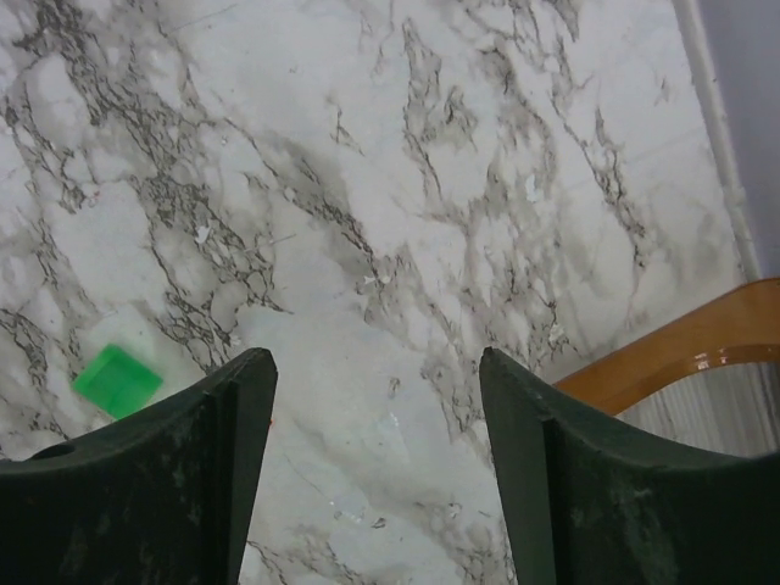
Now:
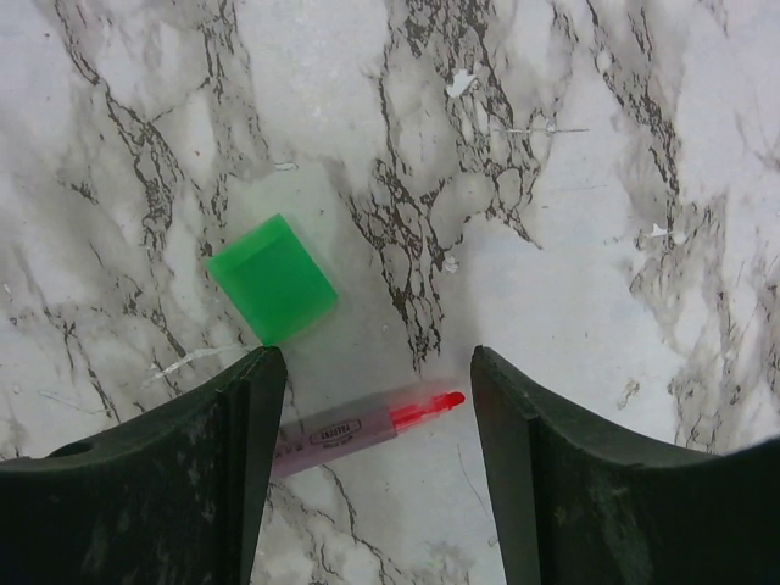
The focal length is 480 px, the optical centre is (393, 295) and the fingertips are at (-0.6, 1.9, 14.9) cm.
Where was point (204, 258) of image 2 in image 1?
[74, 381]
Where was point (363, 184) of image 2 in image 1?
[162, 309]
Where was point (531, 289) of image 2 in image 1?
[296, 340]
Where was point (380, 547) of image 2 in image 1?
[255, 540]
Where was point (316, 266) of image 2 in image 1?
[145, 366]
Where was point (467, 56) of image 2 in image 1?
[201, 218]
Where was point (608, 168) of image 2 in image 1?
[318, 252]
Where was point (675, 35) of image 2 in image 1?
[330, 165]
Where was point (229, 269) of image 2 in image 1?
[85, 385]
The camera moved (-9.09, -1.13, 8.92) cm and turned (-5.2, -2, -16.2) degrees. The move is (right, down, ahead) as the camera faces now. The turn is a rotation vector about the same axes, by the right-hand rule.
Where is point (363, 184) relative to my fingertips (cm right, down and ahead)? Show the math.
In image 1: (162, 309)
Lens distortion: small
With the camera's turn undone = (162, 309) rotated by (5.2, 2, 16.2) degrees = (192, 204)
Shift in x = 192 − 363 = -171 px
Pixels from centre = 192 − 393 = -201 px
Depth = (focal length × move right − pixels from centre × move ahead) ÷ shift = (480 × (-9.09) − (-201) × 8.92) ÷ (-171) = (-4363.2 − (-1792.92)) ÷ (-171) = -2570.28 ÷ (-171) = 15.0 cm
Right of the camera = (x − centre x) × depth ÷ focal length = (363 − 393) × 15.0 ÷ 480 = -0.9 cm
Down from the camera = (y − centre y) × depth ÷ focal length = (184 − 295) × 15.0 ÷ 480 = -3.5 cm
Offset = (right, down, depth) − fingertips = (-0.9, -3.5, 15.0) − (-0.6, 1.9, 14.9) = (-0.3, -5.4, 0.1) cm
Between the fingers? no
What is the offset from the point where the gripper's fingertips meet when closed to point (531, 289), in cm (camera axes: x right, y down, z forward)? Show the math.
In image 1: (296, 340)
Lens distortion: small
With the camera's turn undone = (296, 340) rotated by (5.2, 2, 16.2) degrees = (311, 271)
Shift in x = 311 − 531 = -220 px
Pixels from centre = 311 − 393 = -82 px
Depth = (focal length × move right − pixels from centre × move ahead) ÷ shift = (480 × (-9.09) − (-82) × 8.92) ÷ (-220) = (-4363.2 − (-731.44)) ÷ (-220) = -3631.76 ÷ (-220) = 16.5 cm
Right of the camera = (x − centre x) × depth ÷ focal length = (531 − 393) × 16.5 ÷ 480 = 4.7 cm
Down from the camera = (y − centre y) × depth ÷ focal length = (289 − 295) × 16.5 ÷ 480 = -0.2 cm
Offset = (right, down, depth) − fingertips = (4.7, -0.2, 16.5) − (-0.6, 1.9, 14.9) = (5.3, -2.1, 1.6) cm
Between the fingers? no
